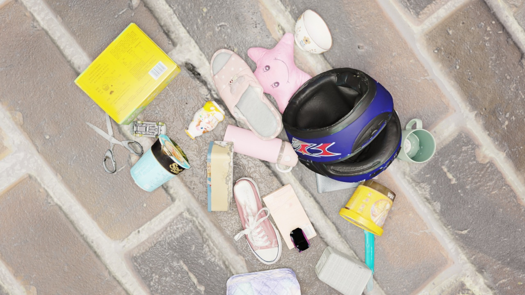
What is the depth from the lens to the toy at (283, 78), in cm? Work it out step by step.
Opposite edges: (252, 47), (282, 113)
True size parallel to the image plane ≈ 18.7 cm
Size in the image = √((282 − 252)² + (113 − 47)²) = 72 px
Focal length ≈ 380 px
Depth = focal length × true size / size in the image = 380 × 18.7 / 72 = 98.7 cm
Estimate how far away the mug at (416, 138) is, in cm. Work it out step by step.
Opposite edges: (416, 118), (416, 163)
True size parallel to the image plane ≈ 11.6 cm
Size in the image = 163 − 118 = 45 px
Depth = focal length × true size / size in the image = 380 × 11.6 / 45 = 98.0 cm
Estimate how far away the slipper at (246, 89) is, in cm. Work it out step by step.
Opposite edges: (215, 52), (272, 139)
True size parallel to the image plane ≈ 26.1 cm
Size in the image = √((272 − 215)² + (139 − 52)²) = 104 px
Depth = focal length × true size / size in the image = 380 × 26.1 / 104 = 95.4 cm
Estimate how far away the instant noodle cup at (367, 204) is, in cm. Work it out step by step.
Opposite edges: (340, 209), (383, 231)
True size parallel to the image plane ≈ 12.5 cm
Size in the image = √((383 − 340)² + (231 − 209)²) = 48 px
Depth = focal length × true size / size in the image = 380 × 12.5 / 48 = 99.0 cm
